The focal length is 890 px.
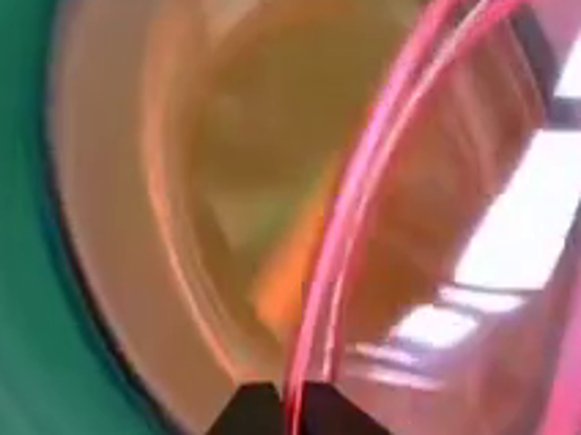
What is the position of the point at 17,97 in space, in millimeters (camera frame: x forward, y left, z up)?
(199, 62, 27)

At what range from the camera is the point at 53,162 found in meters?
0.194

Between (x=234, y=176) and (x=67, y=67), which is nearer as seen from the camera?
(x=67, y=67)

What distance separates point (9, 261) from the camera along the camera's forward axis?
0.191 m

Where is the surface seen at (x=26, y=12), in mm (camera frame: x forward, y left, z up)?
(202, 61, 47)

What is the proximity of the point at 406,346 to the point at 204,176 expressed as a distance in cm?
10.0

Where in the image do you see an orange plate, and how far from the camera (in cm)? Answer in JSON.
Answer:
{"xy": [234, 105], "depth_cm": 23.2}

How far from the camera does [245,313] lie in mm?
221

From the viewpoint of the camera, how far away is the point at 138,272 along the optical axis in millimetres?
203

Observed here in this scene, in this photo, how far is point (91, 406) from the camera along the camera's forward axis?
196 mm

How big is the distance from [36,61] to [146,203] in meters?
0.041

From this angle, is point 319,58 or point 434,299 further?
point 319,58

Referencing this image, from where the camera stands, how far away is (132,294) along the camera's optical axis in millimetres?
201

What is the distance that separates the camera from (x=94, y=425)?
0.195m

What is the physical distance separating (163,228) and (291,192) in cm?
4.6

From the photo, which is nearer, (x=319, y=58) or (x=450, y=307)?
(x=450, y=307)

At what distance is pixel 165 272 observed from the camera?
0.207 m

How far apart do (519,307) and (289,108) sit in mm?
113
